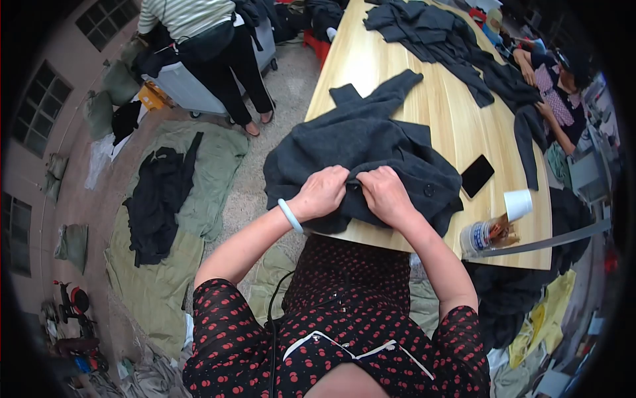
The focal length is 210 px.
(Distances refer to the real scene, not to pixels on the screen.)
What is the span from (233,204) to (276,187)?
36.55 inches

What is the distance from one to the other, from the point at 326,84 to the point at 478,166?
527 mm

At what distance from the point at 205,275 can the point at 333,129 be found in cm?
37.2

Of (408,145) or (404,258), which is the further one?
(404,258)

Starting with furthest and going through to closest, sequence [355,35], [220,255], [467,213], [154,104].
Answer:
[154,104] → [355,35] → [467,213] → [220,255]

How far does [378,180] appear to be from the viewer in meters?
0.323

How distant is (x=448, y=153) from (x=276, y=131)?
117.1cm

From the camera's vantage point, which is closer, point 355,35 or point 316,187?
point 316,187

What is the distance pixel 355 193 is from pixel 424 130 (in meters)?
0.288

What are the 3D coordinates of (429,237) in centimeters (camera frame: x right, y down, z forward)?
(18.5, 5.4, 29.6)

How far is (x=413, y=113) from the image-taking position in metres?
0.522

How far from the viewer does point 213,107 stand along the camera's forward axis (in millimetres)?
1203

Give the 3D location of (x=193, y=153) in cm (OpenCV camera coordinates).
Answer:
(-97.8, -40.4, 138.7)

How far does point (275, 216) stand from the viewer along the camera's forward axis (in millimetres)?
320

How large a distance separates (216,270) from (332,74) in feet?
2.149

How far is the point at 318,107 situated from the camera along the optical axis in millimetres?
560

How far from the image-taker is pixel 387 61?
0.587 metres

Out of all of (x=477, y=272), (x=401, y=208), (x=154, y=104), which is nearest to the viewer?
(x=401, y=208)

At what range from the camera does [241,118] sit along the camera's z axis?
120.4 cm

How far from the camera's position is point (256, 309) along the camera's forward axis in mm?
1008

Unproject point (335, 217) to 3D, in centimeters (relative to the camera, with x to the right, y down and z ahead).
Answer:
(4.0, 2.7, 41.0)

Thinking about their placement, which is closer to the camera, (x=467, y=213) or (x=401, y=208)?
(x=401, y=208)

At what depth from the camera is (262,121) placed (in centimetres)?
137.8
